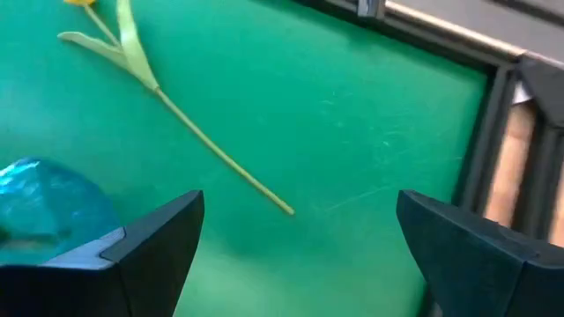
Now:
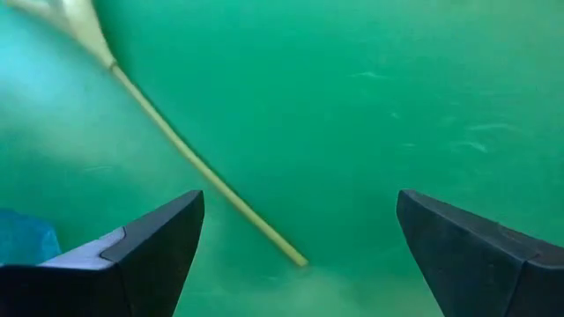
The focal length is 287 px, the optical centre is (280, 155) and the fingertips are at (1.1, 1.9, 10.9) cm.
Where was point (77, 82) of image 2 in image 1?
[126, 97]
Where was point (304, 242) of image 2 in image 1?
[291, 199]
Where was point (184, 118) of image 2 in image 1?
[209, 123]
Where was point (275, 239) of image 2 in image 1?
[272, 197]
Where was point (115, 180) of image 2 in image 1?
[159, 165]
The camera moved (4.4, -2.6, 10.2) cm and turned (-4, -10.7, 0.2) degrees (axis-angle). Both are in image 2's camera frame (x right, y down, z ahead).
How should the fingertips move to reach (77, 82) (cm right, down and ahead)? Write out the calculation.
In image 1: (126, 97)
Lens distortion: small
Without the rotation = (126, 97) rotated by (4, 10.7, -0.2) degrees = (187, 82)
Parallax in x = 187 - 77 = 110 px
Pixels from centre = 187 - 280 = -93 px
Depth = (focal length · move right - pixels from centre · move ahead) / parallax = (287 · 4.4 - (-93) · 10.2) / 110 = (1262.8 - (-948.6)) / 110 = 2211.4 / 110 = 20.1 cm
Right of the camera ≈ -14.4 cm
Down from the camera ≈ -5.2 cm
From the fingertips = (right, down, depth) - fingertips = (-14.4, -5.2, 20.1) - (1.1, 1.9, 10.9) = (-15.5, -7.1, 9.2) cm
Is that point where the fingertips would close? no
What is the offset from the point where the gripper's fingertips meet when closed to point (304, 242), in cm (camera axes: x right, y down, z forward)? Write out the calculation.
In image 1: (291, 199)
Lens distortion: small
Without the rotation = (291, 199) rotated by (4, 10.7, -0.2) degrees = (346, 179)
Parallax in y = 179 - 242 = -63 px
Pixels from centre = 179 - 155 = 24 px
Depth = (focal length · move down - pixels from centre · move ahead) / parallax = (287 · (-2.6) - 24 · 10.2) / (-63) = (-746.2 - 244.8) / (-63) = -991 / (-63) = 15.7 cm
Right of the camera = (x - centre x) · depth / focal length = (304 - 280) · 15.7 / 287 = 1.3 cm
Down from the camera = (y - centre y) · depth / focal length = (242 - 155) · 15.7 / 287 = 4.8 cm
From the fingertips = (right, down, depth) - fingertips = (1.3, 4.8, 15.7) - (1.1, 1.9, 10.9) = (0.2, 2.9, 4.8) cm
Is that point where the fingertips would close? no
